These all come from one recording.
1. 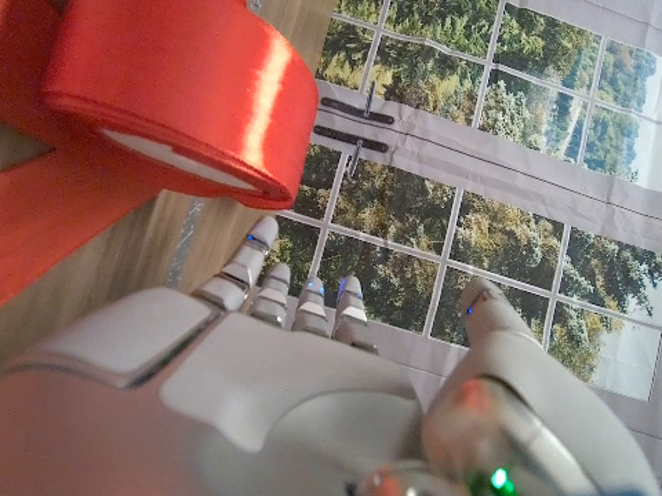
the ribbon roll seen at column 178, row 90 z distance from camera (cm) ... 9.0
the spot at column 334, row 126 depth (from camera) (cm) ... 51.5
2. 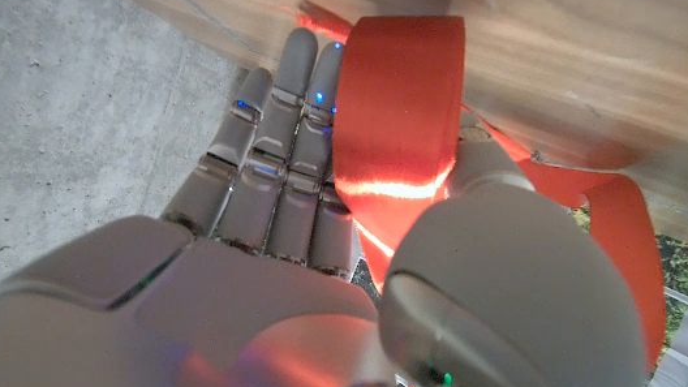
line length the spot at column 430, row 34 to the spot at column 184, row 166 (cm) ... 75.6
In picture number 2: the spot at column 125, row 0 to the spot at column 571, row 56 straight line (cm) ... 59.9
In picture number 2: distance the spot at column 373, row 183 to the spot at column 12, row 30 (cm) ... 52.9
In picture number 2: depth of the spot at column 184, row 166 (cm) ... 71.2
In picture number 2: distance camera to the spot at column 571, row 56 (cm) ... 14.1
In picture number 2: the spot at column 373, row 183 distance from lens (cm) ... 10.4
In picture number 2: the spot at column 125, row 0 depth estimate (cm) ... 44.6
